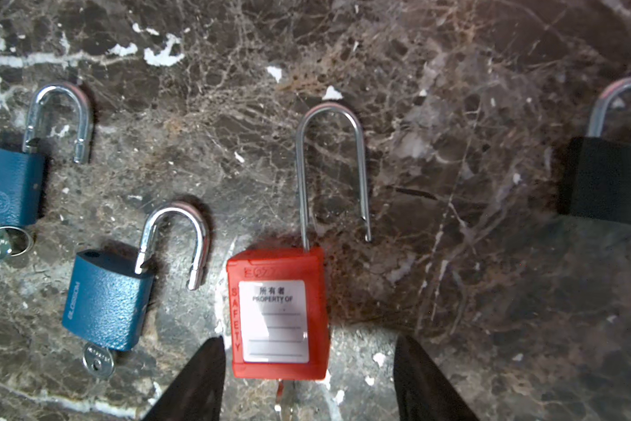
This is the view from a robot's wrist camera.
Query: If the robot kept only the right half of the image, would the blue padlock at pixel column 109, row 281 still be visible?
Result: no
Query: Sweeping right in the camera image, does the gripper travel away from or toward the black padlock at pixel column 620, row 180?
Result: toward
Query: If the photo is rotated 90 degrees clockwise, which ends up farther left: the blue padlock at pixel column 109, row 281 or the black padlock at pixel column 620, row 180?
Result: the blue padlock
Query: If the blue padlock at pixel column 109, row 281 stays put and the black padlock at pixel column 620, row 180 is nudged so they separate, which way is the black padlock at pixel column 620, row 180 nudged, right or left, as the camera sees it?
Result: right
